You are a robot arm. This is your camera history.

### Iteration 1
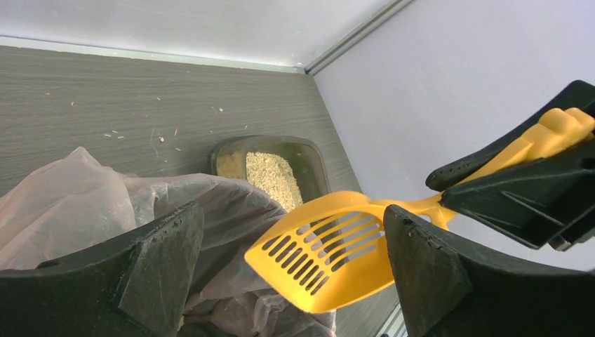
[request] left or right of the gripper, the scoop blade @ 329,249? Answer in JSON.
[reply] {"estimate": "right"}

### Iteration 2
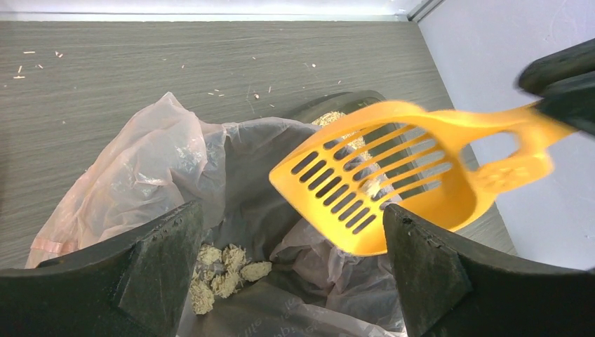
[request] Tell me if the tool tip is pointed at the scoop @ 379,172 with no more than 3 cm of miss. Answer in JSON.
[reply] {"estimate": false}
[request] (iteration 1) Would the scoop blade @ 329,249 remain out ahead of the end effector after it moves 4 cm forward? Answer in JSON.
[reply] {"estimate": false}
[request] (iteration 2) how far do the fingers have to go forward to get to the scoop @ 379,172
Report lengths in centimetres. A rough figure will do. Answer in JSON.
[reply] {"estimate_cm": 3}
